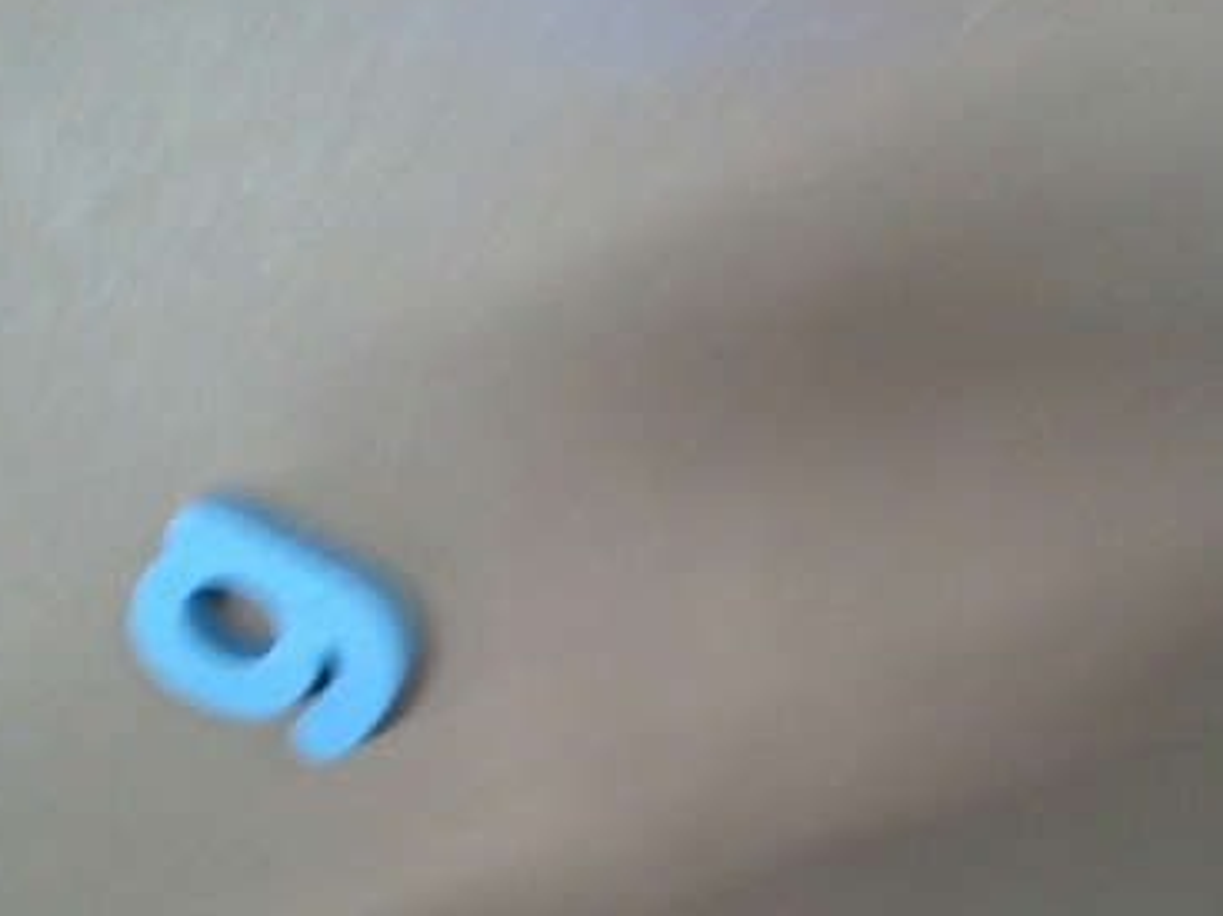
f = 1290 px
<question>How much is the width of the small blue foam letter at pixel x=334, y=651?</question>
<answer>About 3.3 centimeters.</answer>
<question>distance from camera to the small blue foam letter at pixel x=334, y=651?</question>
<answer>About 15.9 centimeters.</answer>
